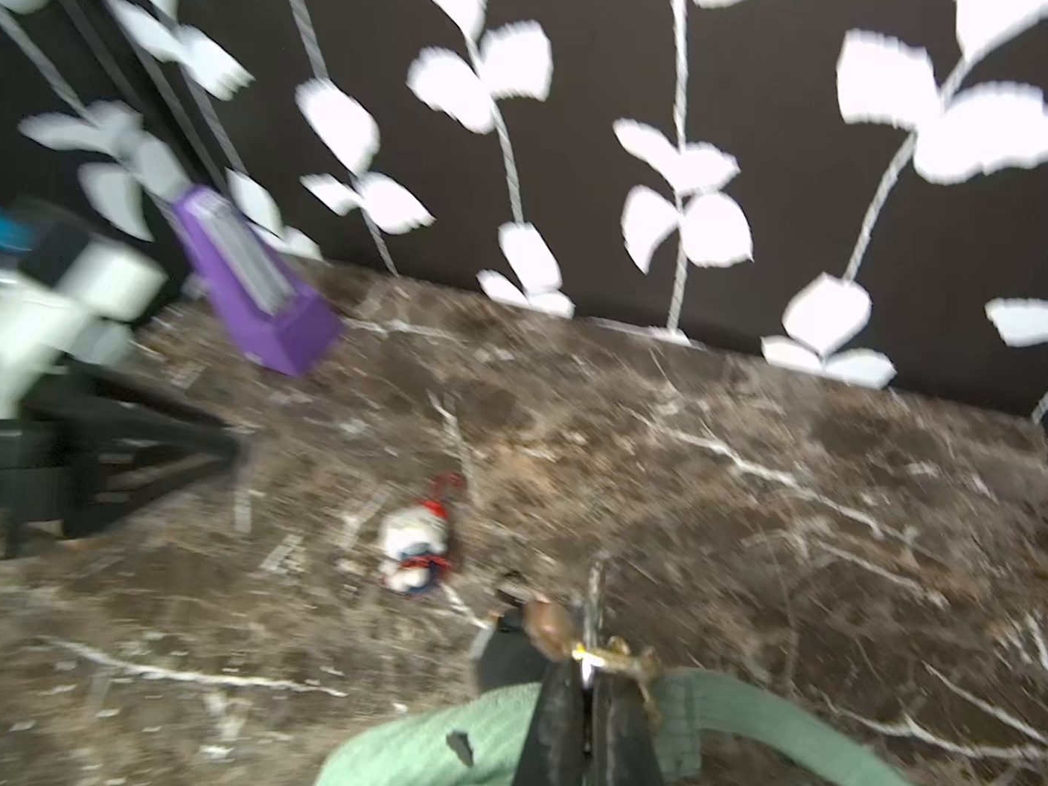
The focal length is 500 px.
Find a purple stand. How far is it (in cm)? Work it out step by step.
Position in the image: (283, 323)
Edge pixels: (217, 309), (275, 253)
Apparent span = √((275 − 217)² + (309 − 253)²) = 81 px
Real span ≈ 9.4 cm
Depth = focal length × real span / apparent span = 500 × 9.4 / 81 = 58.0 cm
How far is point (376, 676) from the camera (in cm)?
41.1
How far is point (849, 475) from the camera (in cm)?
49.2
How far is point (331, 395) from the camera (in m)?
0.602
